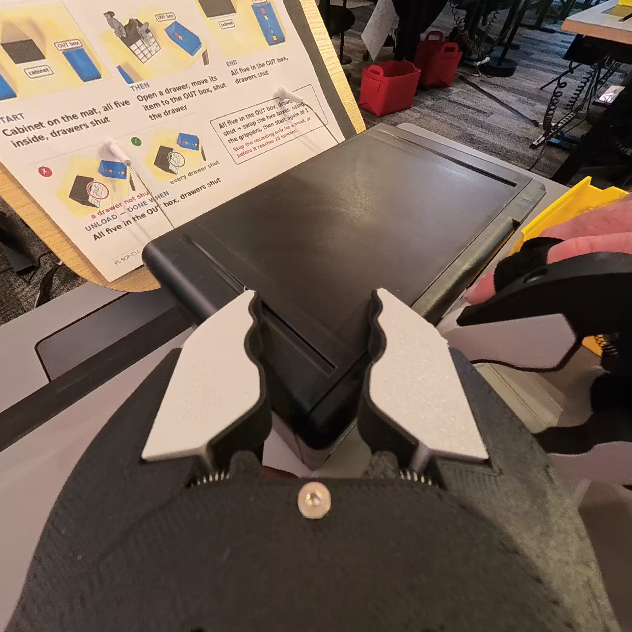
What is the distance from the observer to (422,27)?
8.039 ft

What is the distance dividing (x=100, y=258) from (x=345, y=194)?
187 mm

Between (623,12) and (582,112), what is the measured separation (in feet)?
5.873

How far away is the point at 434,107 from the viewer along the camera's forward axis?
250.2cm

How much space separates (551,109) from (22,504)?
8.473 feet

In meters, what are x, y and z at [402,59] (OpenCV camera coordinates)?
(0.830, -2.458, 2.536)

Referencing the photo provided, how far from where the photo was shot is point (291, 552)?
0.140 feet

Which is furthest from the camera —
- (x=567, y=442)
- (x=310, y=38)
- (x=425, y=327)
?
(x=310, y=38)

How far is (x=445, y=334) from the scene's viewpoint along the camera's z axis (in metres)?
0.137

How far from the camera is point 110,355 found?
0.354 m

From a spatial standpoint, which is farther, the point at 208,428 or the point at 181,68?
the point at 181,68

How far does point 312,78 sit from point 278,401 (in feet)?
1.109

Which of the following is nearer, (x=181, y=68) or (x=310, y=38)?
(x=181, y=68)

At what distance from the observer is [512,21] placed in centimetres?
341.9

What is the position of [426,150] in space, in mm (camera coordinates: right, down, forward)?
(96, -144, 231)

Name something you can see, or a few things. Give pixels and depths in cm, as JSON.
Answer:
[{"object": "instruction sheet", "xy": [154, 113], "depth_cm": 21.3}, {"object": "black cabinet", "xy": [359, 219], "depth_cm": 17.9}, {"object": "yellow box", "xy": [574, 205], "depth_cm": 44.9}]

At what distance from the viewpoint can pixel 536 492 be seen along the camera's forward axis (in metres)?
0.054

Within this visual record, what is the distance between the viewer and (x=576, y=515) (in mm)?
50
